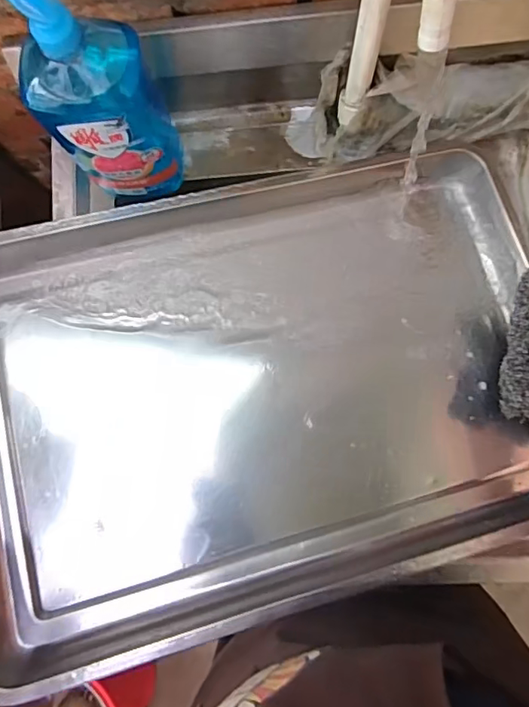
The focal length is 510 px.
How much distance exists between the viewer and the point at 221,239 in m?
0.541

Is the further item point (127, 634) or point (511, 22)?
point (511, 22)

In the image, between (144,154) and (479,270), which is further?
(479,270)

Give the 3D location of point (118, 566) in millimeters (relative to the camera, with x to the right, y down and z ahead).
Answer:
(-137, 199, 487)

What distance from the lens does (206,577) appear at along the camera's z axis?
1.621 ft

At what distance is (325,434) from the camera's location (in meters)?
0.524

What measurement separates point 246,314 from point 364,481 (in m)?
0.206

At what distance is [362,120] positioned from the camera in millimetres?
574

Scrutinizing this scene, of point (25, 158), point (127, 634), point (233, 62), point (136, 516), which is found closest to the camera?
point (127, 634)

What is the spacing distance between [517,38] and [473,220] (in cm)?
19.1

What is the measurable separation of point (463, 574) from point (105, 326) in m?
0.457

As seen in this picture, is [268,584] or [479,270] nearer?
[268,584]

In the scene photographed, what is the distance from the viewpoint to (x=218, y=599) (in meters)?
0.480

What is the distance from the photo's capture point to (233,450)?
52.2cm

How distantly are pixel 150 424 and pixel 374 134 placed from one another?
409 mm

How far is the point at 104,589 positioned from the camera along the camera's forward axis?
0.478m

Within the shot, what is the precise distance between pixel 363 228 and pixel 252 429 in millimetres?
255

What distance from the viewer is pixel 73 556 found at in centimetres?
47.8

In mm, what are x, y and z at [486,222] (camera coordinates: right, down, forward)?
(243, -144, 568)

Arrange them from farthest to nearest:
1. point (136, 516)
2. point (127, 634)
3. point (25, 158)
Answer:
1. point (25, 158)
2. point (136, 516)
3. point (127, 634)

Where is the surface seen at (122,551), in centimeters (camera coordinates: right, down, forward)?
(-13.5, 18.6, 49.2)

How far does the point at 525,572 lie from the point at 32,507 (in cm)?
51.1

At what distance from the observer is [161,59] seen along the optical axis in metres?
0.563
